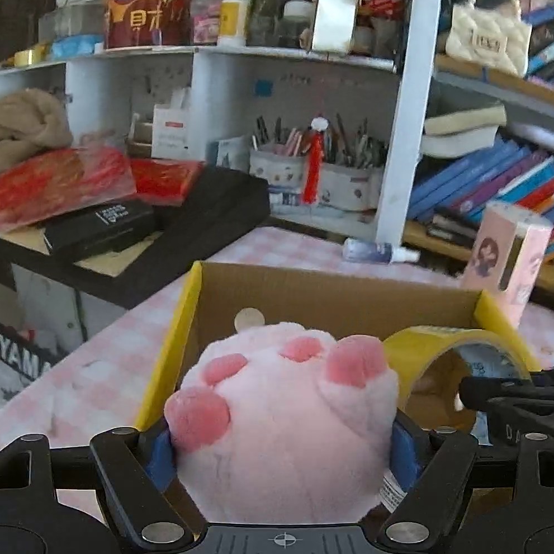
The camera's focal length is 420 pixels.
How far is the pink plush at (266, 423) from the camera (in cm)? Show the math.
True span ≈ 6.2 cm
Edge pixels: (168, 423), (392, 423)
Span in the image = 392 - 168 = 224 px
Depth = focal length × true span / span in the image = 420 × 6.2 / 224 = 11.6 cm
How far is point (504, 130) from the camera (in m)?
0.58
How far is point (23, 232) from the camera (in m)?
0.57
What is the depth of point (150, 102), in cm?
101.2
